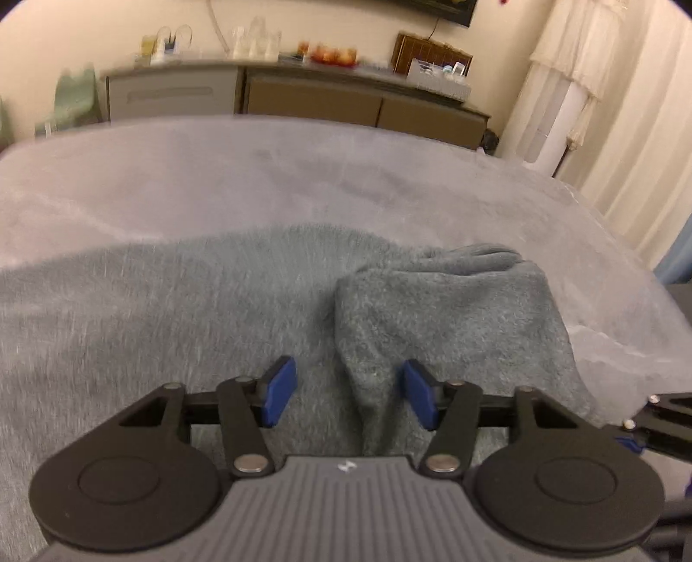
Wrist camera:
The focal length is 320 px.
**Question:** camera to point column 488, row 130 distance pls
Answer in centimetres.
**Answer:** Somewhere near 170.0 centimetres.

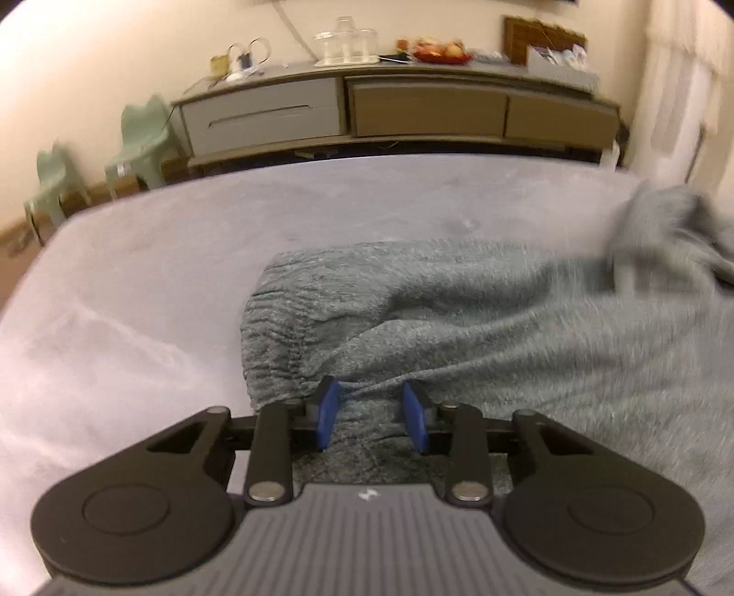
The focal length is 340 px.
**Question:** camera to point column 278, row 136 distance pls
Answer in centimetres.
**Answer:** Somewhere near 117.1 centimetres.

